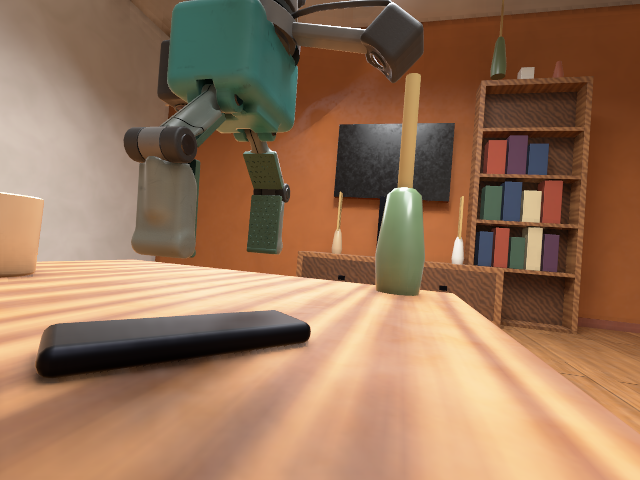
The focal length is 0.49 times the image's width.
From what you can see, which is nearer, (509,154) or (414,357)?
(414,357)

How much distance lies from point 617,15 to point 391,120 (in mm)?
2203

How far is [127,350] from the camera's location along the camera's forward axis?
0.15 meters

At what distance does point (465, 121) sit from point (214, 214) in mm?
2963

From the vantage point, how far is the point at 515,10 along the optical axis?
3.19 m

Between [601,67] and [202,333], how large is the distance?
4268 millimetres

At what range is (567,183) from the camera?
2810 millimetres

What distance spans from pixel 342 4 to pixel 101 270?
514 mm

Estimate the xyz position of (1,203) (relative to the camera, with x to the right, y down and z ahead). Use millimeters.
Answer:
(-354, -41, 363)

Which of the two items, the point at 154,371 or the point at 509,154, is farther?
the point at 509,154

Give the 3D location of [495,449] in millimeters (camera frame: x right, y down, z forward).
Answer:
(60, 72, 112)

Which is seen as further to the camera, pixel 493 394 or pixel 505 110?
pixel 505 110

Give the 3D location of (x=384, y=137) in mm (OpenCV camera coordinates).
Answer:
(668, -1061, 3378)

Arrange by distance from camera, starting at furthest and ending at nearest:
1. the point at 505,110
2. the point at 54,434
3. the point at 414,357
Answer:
the point at 505,110 → the point at 414,357 → the point at 54,434

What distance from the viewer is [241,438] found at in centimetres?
10.7

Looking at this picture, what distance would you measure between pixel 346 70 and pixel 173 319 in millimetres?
3956

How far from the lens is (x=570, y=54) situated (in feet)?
10.20

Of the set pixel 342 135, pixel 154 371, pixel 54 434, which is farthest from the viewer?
pixel 342 135

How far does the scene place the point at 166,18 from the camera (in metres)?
3.73

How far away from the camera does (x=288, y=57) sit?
20.3cm

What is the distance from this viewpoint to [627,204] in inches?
116.26

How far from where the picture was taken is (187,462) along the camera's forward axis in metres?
0.09

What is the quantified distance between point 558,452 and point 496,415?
2.5cm
